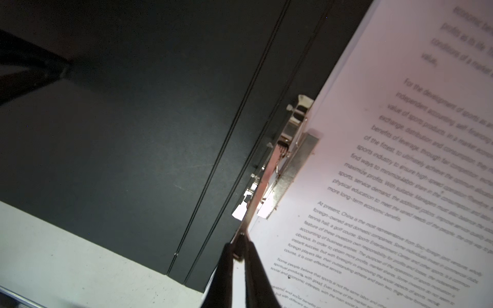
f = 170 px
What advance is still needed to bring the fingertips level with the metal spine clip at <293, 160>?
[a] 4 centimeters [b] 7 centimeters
[a]
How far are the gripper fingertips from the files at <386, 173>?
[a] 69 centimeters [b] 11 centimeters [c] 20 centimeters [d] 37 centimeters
[b]
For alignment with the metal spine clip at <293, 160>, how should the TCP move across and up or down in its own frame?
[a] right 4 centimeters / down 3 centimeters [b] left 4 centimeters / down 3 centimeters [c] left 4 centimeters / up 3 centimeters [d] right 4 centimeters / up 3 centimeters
[d]
